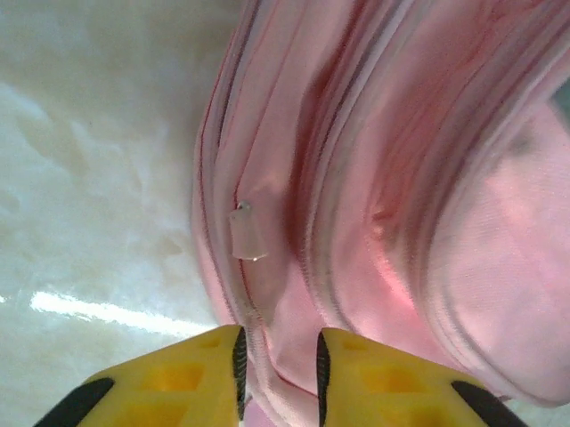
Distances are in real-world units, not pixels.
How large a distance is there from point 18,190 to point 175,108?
0.070 m

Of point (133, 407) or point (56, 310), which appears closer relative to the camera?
point (133, 407)

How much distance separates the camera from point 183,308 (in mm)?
182

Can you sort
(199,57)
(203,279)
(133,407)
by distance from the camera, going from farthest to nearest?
1. (203,279)
2. (199,57)
3. (133,407)

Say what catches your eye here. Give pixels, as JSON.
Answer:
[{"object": "pink fabric", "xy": [375, 179]}]

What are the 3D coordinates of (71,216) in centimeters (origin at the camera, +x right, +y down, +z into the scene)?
(-8.8, 0.0, 14.8)

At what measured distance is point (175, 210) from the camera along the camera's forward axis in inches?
6.49

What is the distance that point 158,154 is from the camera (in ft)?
0.506

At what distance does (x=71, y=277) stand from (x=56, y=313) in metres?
0.018

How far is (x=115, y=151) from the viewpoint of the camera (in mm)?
147

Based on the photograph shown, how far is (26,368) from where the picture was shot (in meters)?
0.159

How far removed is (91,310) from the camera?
16.3 centimetres

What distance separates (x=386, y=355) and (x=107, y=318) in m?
0.142

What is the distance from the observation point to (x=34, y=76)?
0.128 metres

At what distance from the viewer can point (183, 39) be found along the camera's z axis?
14.4cm

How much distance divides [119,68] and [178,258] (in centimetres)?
8.8

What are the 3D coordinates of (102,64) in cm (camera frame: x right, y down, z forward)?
(-6.9, -6.0, 13.6)

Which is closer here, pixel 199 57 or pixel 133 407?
pixel 133 407
